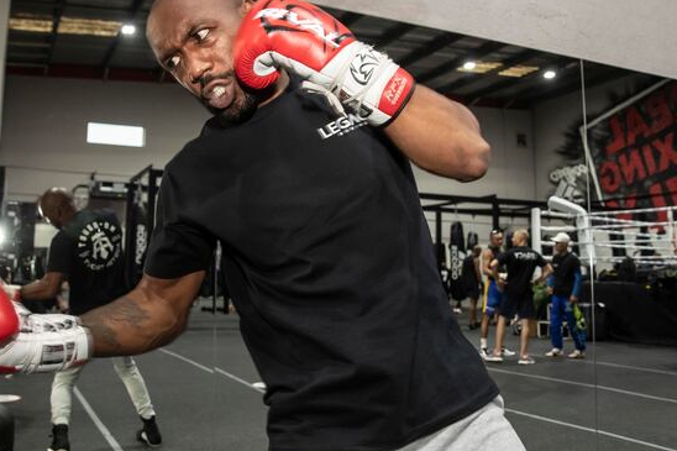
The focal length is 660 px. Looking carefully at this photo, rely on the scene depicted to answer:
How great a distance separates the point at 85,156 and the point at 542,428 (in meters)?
2.70

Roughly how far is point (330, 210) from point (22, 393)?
154 inches

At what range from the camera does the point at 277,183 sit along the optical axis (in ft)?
3.65

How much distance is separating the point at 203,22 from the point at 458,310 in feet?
6.77

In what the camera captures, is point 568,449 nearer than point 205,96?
No

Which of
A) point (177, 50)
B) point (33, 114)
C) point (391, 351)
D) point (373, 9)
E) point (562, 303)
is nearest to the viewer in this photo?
point (391, 351)

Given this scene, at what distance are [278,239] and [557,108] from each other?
290cm

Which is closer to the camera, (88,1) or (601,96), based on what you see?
(88,1)

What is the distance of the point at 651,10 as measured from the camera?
404 cm

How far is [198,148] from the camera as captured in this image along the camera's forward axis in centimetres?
122

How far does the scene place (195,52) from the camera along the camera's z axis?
120cm

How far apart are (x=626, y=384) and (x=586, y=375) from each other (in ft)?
1.81

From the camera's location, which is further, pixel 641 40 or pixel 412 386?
pixel 641 40

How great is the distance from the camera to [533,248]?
11.0 ft

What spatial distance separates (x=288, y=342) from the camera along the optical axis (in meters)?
1.10

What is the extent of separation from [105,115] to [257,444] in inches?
66.2

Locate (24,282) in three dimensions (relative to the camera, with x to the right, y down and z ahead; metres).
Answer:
(-1.39, 0.25, 2.84)

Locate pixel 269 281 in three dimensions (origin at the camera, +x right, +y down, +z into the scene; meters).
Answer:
(-0.12, 0.09, 1.11)

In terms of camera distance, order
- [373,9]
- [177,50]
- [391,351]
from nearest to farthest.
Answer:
1. [391,351]
2. [177,50]
3. [373,9]

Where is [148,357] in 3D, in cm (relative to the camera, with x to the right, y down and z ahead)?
(-98, 68, 337)

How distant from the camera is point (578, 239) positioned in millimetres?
3713

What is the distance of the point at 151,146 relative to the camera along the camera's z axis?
2.51 m

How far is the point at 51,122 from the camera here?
7.97 ft
